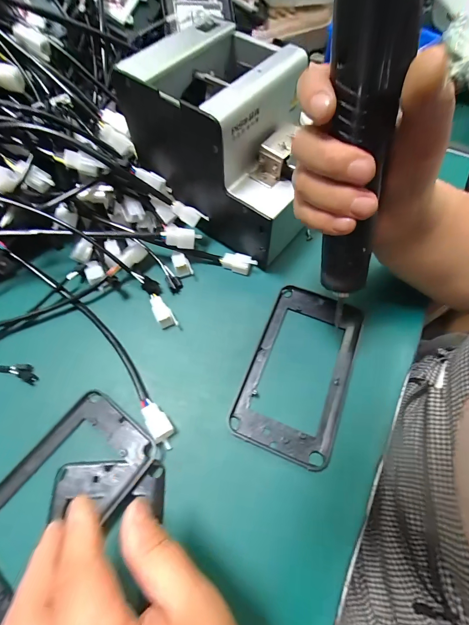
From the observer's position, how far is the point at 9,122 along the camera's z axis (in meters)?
0.287

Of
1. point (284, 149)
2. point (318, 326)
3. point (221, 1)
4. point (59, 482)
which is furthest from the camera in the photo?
point (221, 1)

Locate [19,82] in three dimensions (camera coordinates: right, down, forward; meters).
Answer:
(-0.216, -0.230, 0.302)

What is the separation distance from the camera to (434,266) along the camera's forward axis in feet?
0.839

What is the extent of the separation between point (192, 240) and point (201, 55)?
0.529 feet

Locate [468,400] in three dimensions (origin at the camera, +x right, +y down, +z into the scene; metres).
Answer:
(0.185, 0.070, 0.242)

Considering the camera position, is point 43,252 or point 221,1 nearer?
point 43,252

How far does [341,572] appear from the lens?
225 mm

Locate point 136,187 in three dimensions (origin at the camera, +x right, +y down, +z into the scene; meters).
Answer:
(-0.104, -0.132, 0.321)

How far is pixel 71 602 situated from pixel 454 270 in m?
0.329

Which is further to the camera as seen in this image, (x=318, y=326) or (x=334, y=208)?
(x=318, y=326)

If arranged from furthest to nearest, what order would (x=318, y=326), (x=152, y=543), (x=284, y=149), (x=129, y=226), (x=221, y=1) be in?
(x=221, y=1)
(x=129, y=226)
(x=318, y=326)
(x=284, y=149)
(x=152, y=543)

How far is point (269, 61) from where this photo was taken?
24.8 centimetres

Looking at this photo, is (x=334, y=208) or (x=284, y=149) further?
(x=284, y=149)

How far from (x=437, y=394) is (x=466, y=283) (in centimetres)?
10.6

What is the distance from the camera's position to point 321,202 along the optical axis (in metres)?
0.186

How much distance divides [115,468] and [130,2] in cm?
52.1

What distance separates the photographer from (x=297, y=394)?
0.277 m

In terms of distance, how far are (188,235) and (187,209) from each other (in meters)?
0.027

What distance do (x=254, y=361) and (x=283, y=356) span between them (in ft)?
0.094

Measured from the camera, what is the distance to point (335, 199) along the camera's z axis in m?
0.179

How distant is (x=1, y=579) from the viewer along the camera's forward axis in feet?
0.710

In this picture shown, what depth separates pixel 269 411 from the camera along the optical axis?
0.269 meters
